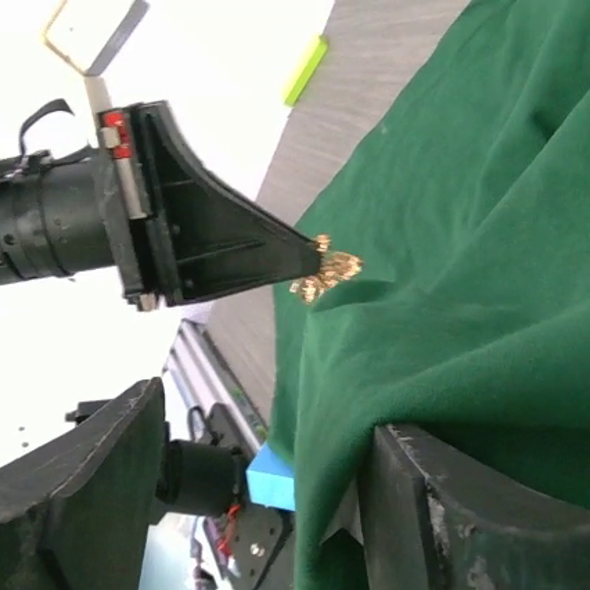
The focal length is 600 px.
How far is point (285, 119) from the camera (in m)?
0.67
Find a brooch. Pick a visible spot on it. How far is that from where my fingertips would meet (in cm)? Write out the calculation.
Where the fingertips would meet: at (252, 402), depth ≈ 14.9 cm
Brooch: at (328, 269), depth ≈ 33.3 cm
Forward = object depth − fingertip depth = 33.3 − 14.9 = 18.4 cm
Right of the fingertips ≈ 3.8 cm
Down from the fingertips ≈ -5.3 cm
Total distance = √(forward² + right² + down²) = √(18.4² + 3.8² + (-5.3)²) = 19.5 cm
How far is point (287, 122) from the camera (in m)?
0.66
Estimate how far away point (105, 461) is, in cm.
10.1
